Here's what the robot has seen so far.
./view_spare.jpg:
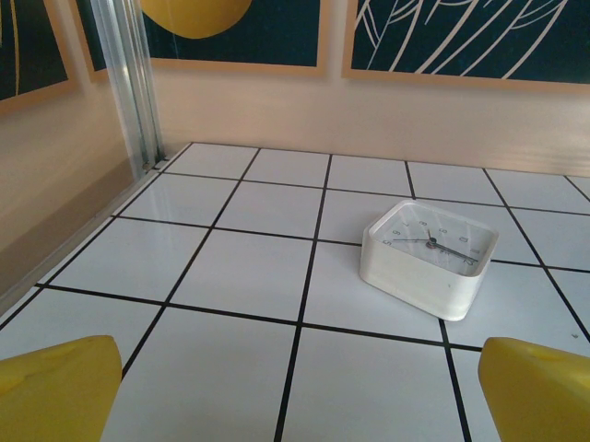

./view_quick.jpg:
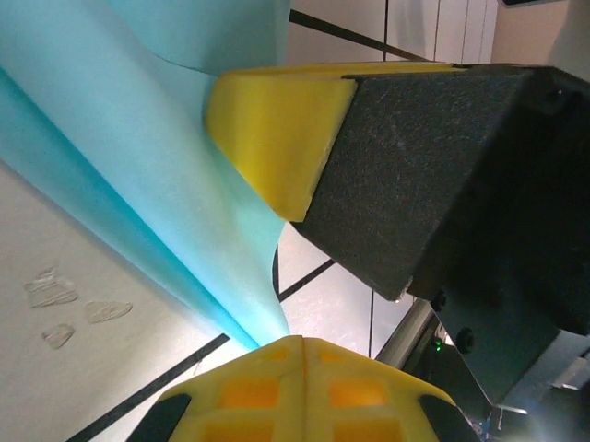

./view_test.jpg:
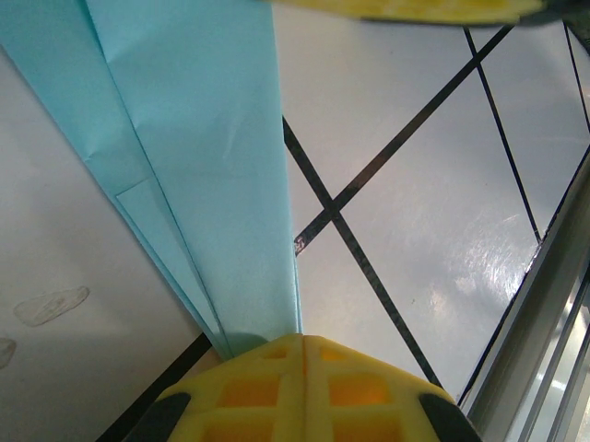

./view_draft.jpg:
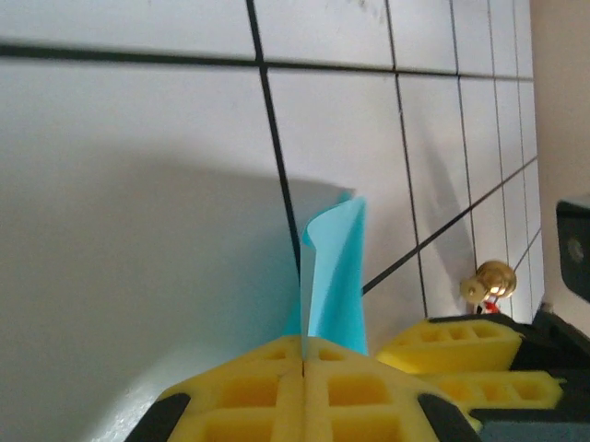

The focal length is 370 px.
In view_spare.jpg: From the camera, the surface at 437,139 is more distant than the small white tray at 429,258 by 8 inches.
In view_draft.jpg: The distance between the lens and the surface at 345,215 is 6 inches.
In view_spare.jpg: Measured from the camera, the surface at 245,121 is 19 inches away.
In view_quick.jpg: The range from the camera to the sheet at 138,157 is 3 inches.
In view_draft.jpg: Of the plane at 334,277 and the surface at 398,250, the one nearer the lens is the plane at 334,277.
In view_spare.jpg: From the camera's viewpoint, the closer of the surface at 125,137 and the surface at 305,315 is the surface at 305,315.
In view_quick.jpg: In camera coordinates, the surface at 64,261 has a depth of 3 inches.
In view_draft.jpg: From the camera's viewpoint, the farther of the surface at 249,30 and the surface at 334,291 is the surface at 334,291.
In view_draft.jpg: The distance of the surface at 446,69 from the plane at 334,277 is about 7 inches.
